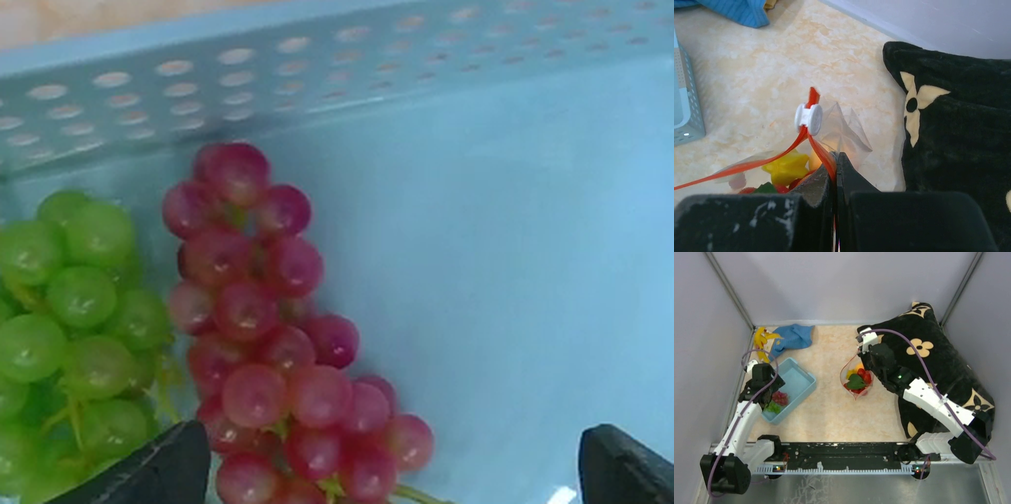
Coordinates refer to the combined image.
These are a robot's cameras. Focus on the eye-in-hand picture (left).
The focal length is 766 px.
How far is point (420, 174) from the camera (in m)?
0.264
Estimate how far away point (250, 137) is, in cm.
25.4
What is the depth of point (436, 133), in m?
0.264
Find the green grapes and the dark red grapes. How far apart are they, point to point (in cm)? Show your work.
Green grapes: pixel (49, 339), depth: about 20.8 cm
Dark red grapes: pixel (274, 366), depth: about 21.9 cm
Difference across the image: about 6.0 cm
Depth difference = 21.9 - 20.8 = 1.1 cm
Total distance = sqrt(difference across the image^2 + depth difference^2) = sqrt(6.0^2 + 1.1^2) = 6.1 cm
